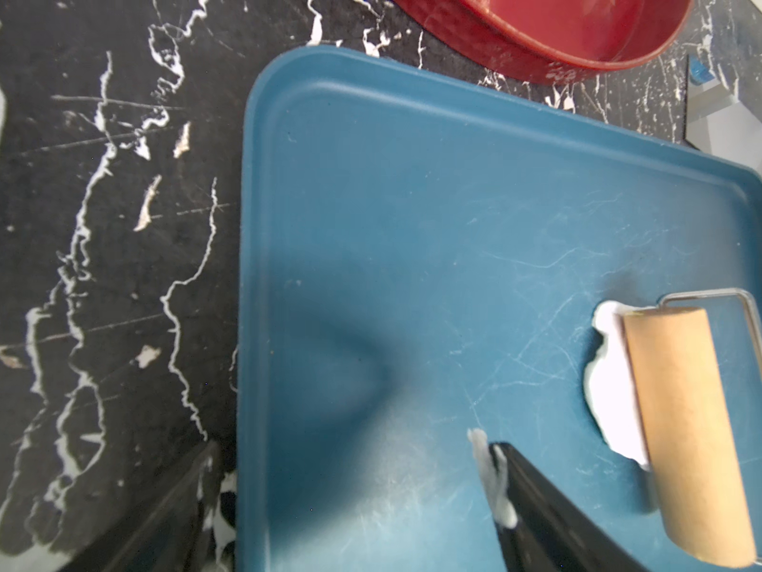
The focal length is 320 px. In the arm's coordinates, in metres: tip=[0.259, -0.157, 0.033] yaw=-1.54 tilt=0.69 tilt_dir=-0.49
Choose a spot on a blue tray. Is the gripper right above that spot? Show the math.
Blue tray: pixel (449, 213)
Spot straight below the gripper: (334, 436)
Offset right in the picture ≈ 0.053 m
Offset up in the picture ≈ 0.082 m
Picture right, in the arm's axes = (cos(yaw), sin(yaw)) = (cos(-1.54), sin(-1.54)) = (0.031, -1.000)
Picture up, in the arm's axes = (-sin(yaw), cos(yaw)) = (1.000, 0.031)
Move = offset right × picture right + offset up × picture up = 0.053 × (0.031, -1.000) + 0.082 × (1.000, 0.031) = (0.084, -0.050) m
Goal = tip + move = (0.259, -0.157) + (0.084, -0.050) = (0.343, -0.207) m
Distance to move = √(0.084² + (-0.050)²) = 0.098 m
Lined up (within 0.02 m)? 0.098 ≥ 0.02, so no
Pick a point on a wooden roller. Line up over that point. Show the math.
Wooden roller: pixel (668, 334)
Spot straight below the gripper: (334, 436)
Offset right in the picture ≈ 0.149 m
Offset up in the picture ≈ 0.031 m
Picture right, in the arm's axes = (cos(yaw), sin(yaw)) = (cos(-1.54), sin(-1.54)) = (0.031, -1.000)
Picture up, in the arm's axes = (-sin(yaw), cos(yaw)) = (1.000, 0.031)
Move = offset right × picture right + offset up × picture up = 0.149 × (0.031, -1.000) + 0.031 × (1.000, 0.031) = (0.036, -0.148) m
Goal = tip + move = (0.259, -0.157) + (0.036, -0.148) = (0.295, -0.305) m
Distance to move = √(0.036² + (-0.148)²) = 0.152 m
Lined up before moving (within 0.02 m)? 0.152 ≥ 0.02, so no
